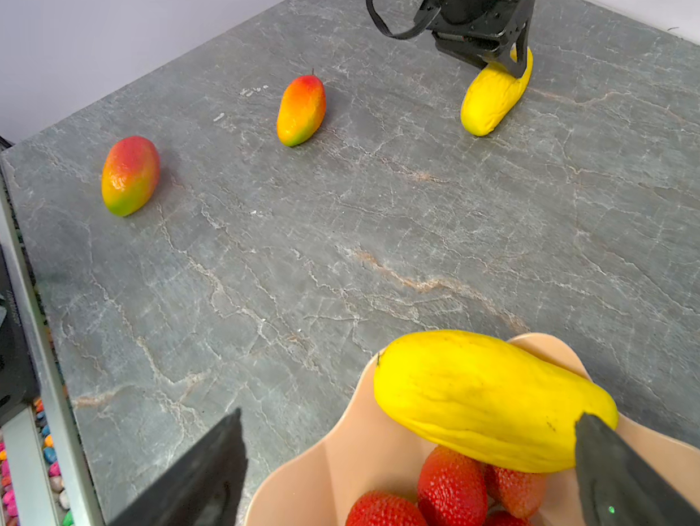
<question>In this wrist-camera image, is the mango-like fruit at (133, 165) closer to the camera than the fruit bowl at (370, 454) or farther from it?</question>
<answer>farther</answer>
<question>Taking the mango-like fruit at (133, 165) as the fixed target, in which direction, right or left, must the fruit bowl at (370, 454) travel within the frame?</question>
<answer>left</answer>
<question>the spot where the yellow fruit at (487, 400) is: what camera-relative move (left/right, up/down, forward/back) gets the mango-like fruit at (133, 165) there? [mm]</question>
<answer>319 to the right; 136 down; 198 back</answer>
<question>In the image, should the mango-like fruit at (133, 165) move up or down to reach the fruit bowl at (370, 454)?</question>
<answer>down</answer>
